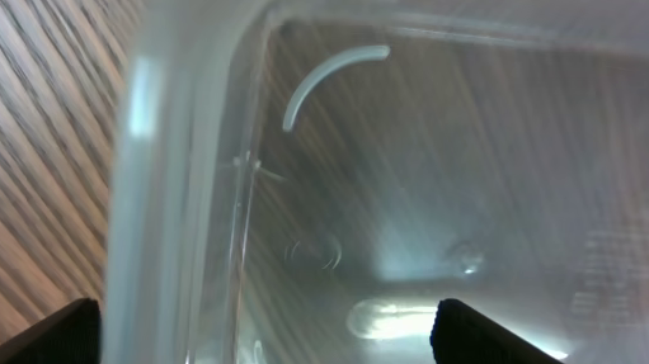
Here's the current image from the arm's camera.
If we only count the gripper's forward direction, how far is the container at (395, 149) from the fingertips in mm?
~56 millimeters
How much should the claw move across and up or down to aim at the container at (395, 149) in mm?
right: 42 millimeters; up: 19 millimeters
